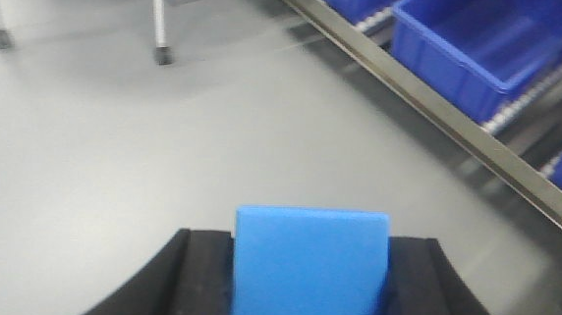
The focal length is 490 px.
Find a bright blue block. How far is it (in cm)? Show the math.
Location: (310, 272)
Edges: (234, 286), (382, 291)
Apparent size = sqrt((382 - 234)**2 + (291 - 286)**2) = 148 px
Actual size ~ 3.1 cm
Distance from the camera = focal length * actual size / apparent size = 490 * 3.1 / 148 = 10.3 cm
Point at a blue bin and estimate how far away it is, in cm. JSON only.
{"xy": [483, 29], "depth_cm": 199.3}
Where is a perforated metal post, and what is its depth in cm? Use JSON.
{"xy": [162, 51], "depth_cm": 146.7}
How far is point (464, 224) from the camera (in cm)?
134.9
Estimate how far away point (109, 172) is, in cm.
104.8
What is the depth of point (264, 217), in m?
0.105
